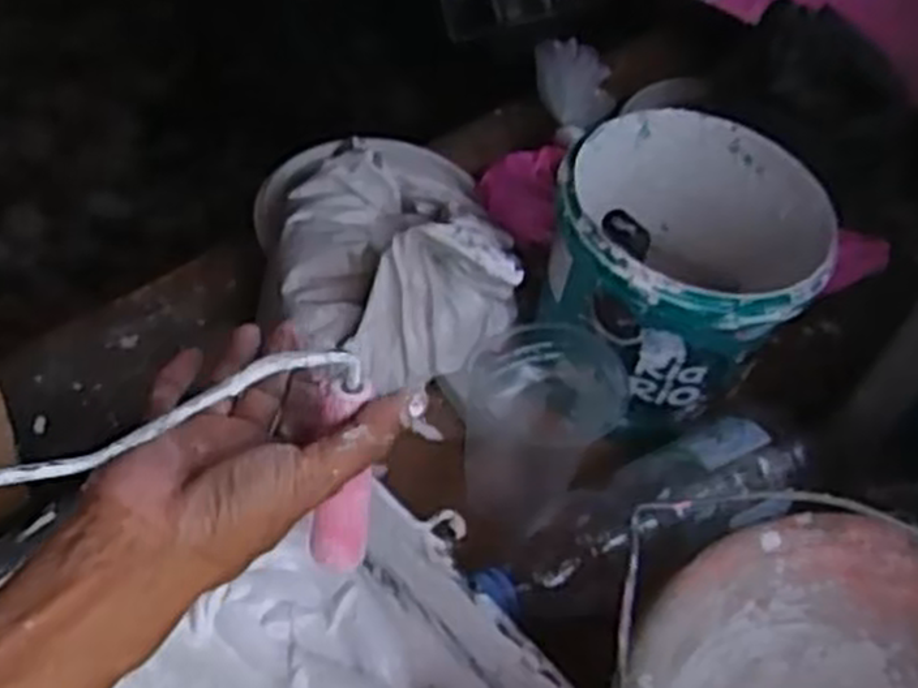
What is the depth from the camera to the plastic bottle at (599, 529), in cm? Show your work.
Edge pixels: (499, 609), (801, 443)
Real size across the view: about 20.0 cm
Size in the image = sqrt((801 - 499)^2 + (609 - 443)^2) = 345 px
Focal length: about 1040 px
Distance = focal length * real size / size in the image = 1040 * 20.0 / 345 = 60.3 cm
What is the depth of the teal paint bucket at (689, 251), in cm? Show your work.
Edge pixels: (619, 432), (836, 214)
Real size across the view: about 19.9 cm
Size in the image = sqrt((836 - 619)^2 + (432 - 214)^2) = 308 px
Distance = focal length * real size / size in the image = 1040 * 19.9 / 308 = 67.2 cm
